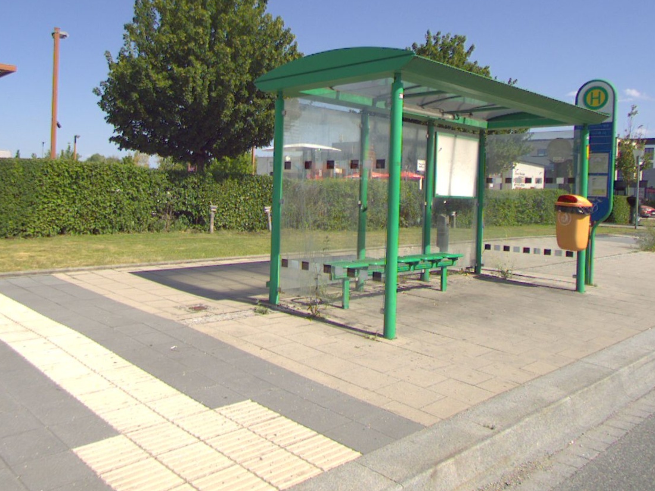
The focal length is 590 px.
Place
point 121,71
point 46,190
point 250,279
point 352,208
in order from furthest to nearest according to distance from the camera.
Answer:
point 352,208 → point 121,71 → point 46,190 → point 250,279

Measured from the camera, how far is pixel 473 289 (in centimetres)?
818

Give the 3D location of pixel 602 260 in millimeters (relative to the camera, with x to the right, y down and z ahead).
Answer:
(5363, 239, 12754)

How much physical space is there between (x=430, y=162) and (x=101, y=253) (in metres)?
5.07

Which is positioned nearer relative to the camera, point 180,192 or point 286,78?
point 286,78

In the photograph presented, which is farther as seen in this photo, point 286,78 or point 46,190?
point 46,190

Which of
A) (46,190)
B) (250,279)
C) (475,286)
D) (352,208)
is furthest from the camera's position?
(352,208)

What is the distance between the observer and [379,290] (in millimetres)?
7545

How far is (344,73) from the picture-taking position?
5.57 meters

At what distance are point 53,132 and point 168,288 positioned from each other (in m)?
13.0

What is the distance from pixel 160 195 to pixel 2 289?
21.7 feet

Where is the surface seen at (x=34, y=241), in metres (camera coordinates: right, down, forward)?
(-5.03, -0.04, 9.61)

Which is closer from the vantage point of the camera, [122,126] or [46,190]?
[46,190]

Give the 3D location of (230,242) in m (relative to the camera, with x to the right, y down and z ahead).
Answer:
(-1.83, -0.04, 11.06)

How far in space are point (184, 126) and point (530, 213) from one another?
16.9 metres

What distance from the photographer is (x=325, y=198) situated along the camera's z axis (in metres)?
16.7

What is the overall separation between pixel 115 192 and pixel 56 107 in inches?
302

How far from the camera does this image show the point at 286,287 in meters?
6.86

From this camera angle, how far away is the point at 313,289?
7.31 m

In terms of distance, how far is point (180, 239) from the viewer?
11.1m

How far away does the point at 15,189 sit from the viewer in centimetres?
1005

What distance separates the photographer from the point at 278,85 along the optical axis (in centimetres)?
610

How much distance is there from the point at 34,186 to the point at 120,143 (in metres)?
3.42
